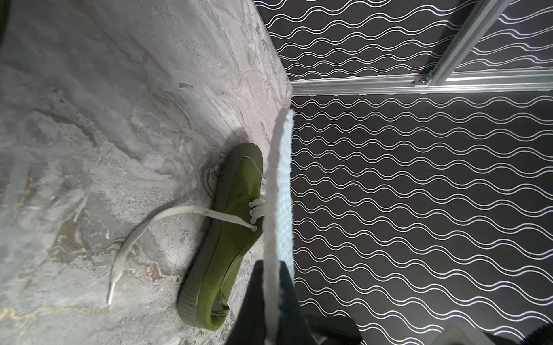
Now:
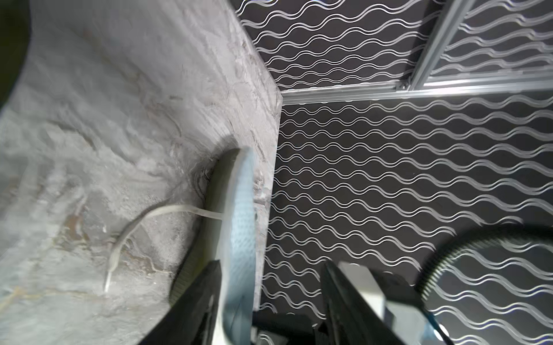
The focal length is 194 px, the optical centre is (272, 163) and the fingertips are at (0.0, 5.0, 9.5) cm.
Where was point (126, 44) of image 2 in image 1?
[130, 20]
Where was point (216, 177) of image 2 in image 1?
[226, 174]
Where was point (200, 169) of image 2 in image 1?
[210, 165]
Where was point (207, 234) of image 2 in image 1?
[216, 235]
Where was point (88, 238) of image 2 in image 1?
[88, 246]
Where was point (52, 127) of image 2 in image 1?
[44, 118]
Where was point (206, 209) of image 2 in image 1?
[216, 210]
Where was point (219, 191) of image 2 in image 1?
[229, 190]
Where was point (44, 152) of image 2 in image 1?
[34, 149]
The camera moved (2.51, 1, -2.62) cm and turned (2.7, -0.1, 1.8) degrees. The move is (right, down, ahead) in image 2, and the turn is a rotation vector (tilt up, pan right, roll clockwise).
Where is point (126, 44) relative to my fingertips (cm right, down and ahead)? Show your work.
In image 1: (130, 20)
Lens distortion: small
Without the rotation = (130, 20) rotated by (-2.7, 0.1, -1.8) degrees = (131, 38)
Parallax in y = 38 - 44 = -6 px, too small to triangulate
Depth by eye ≈ 20.2 cm
Right of the camera ≈ -15.3 cm
Down from the camera ≈ -11.7 cm
From the fingertips = (right, down, depth) - fingertips = (-15.3, -11.7, 20.2) - (0.0, 5.0, 9.5) = (-15.3, -16.7, 10.7) cm
Between the fingers? no
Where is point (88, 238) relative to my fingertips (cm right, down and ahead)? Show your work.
In image 1: (88, 246)
Lens distortion: small
Without the rotation = (88, 246) rotated by (-2.7, 0.1, -1.8) degrees = (87, 263)
Parallax in y = 263 - 238 = 25 px
Pixels from centre = 263 - 163 = 100 px
Depth = (focal length * move down - pixels from centre * move ahead) / parallax = (194 * 1 - 100 * (-2.62)) / 25 = (194 - (-262)) / 25 = 456 / 25 = 18.2 cm
Right of the camera ≈ -17.3 cm
Down from the camera ≈ 6.6 cm
From the fingertips = (right, down, depth) - fingertips = (-17.3, 6.6, 18.2) - (0.0, 5.0, 9.5) = (-17.3, 1.6, 8.7) cm
Between the fingers? no
